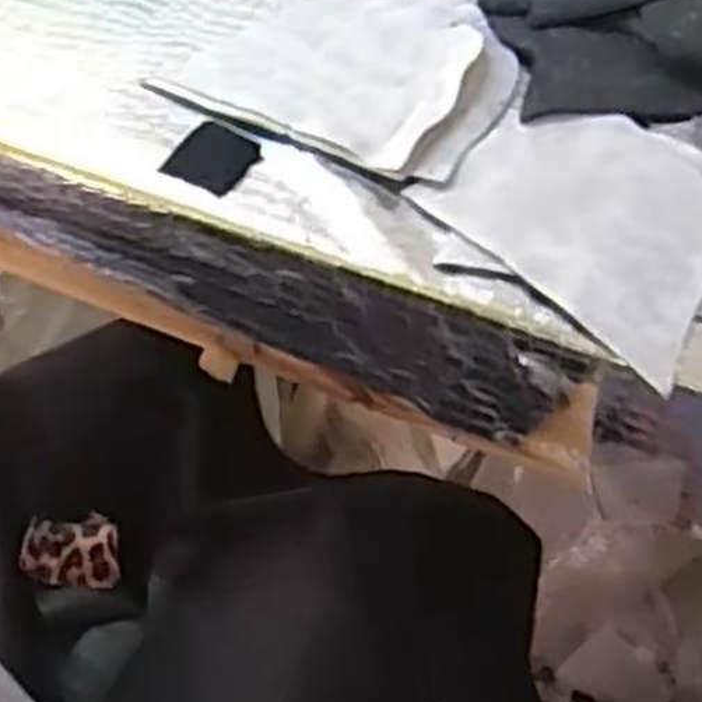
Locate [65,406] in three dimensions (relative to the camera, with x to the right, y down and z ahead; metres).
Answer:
(-0.133, 0.026, 0.504)

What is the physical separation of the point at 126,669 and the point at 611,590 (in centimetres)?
48.8

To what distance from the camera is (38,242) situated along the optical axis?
45.2 centimetres

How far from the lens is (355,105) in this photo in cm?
42.3

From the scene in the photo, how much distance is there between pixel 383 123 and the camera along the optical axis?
1.368 ft

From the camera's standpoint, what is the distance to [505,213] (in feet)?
1.28

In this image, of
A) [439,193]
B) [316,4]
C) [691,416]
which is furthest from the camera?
[316,4]

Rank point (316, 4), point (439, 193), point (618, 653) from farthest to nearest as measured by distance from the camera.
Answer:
point (618, 653) > point (316, 4) > point (439, 193)

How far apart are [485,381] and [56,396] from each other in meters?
0.22

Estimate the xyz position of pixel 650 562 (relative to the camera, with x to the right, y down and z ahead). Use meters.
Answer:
(0.227, 0.160, 0.825)

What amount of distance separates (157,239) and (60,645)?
0.18 metres

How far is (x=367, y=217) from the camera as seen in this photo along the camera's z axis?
39.3 centimetres

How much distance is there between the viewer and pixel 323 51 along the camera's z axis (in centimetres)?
44.3

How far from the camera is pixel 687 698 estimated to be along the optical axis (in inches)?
40.06

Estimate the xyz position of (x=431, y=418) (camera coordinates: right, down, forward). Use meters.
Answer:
(0.031, 0.027, 0.426)

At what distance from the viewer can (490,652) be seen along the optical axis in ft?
1.57

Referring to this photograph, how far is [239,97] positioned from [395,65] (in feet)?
0.21

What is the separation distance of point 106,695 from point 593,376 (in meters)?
0.24

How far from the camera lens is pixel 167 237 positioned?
0.42 metres

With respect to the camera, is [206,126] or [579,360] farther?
[206,126]

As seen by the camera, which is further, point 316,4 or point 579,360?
point 316,4

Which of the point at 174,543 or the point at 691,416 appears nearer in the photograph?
the point at 691,416

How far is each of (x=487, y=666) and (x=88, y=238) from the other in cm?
25.1
